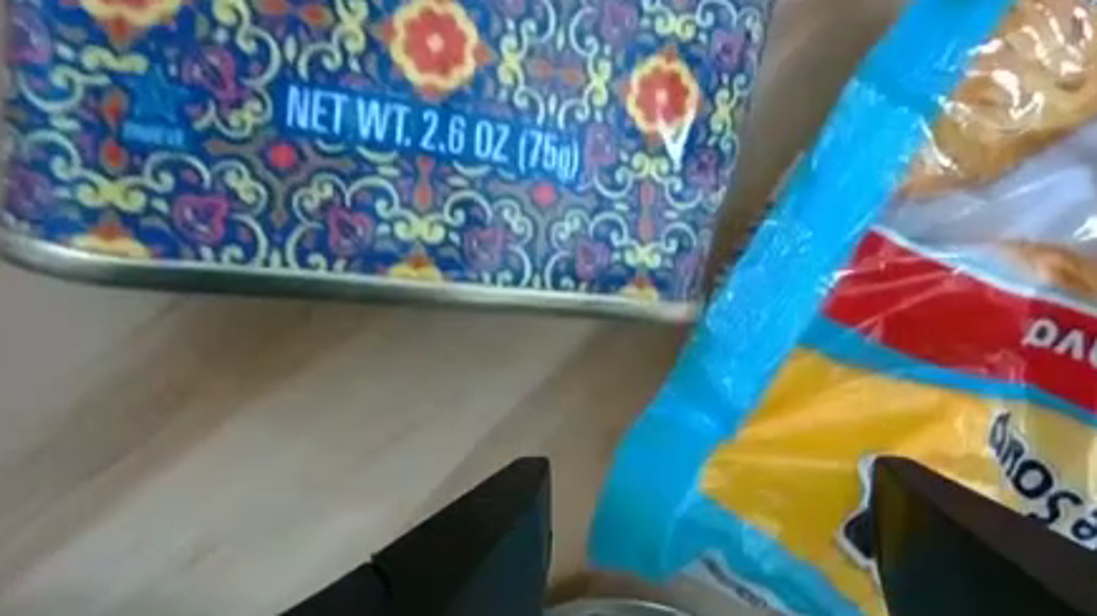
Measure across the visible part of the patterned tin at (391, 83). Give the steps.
Real size ≈ 6.0 cm
Edge pixels: (9, 64), (745, 102)
Apparent size = √((745 - 9)² + (102 - 64)²) = 737 px
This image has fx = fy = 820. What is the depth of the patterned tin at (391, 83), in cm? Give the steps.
Depth = focal length × real size / apparent size = 820 × 6.0 / 737 = 6.7 cm
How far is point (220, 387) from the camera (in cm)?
11.0
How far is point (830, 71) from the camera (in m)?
0.142
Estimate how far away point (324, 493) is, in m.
0.123
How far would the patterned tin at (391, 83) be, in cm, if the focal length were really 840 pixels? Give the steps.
Depth = focal length × real size / apparent size = 840 × 6.0 / 737 = 6.8 cm
